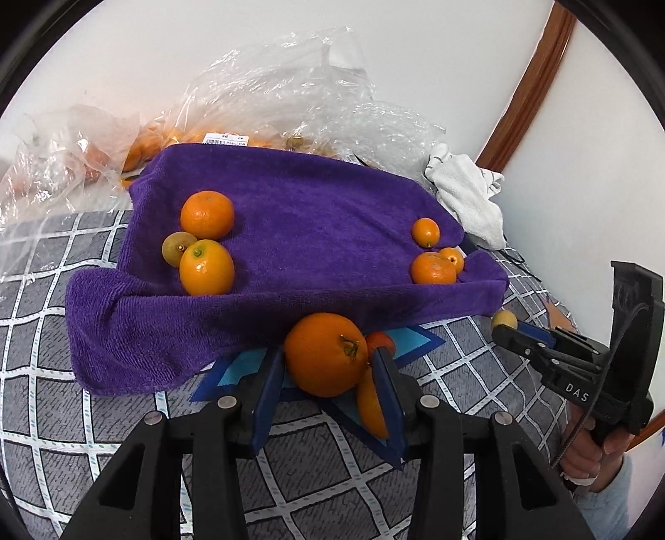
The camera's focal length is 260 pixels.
Q: After the wrist spins the camera half a turn around its viewing axis, where would the small greenish-brown fruit at (176, 242) be relative to the orange at (324, 347): left or right?
A: right
Q: If the robot visits the small greenish-brown fruit at (176, 242) first and then the orange at (324, 347), which way does it travel between them, right or left?
A: right
Q: If the robot must leave behind whichever item appears nearer the bottom of the photo, which of the orange at (324, 347) or the small greenish-brown fruit at (176, 242) does it take?
A: the small greenish-brown fruit
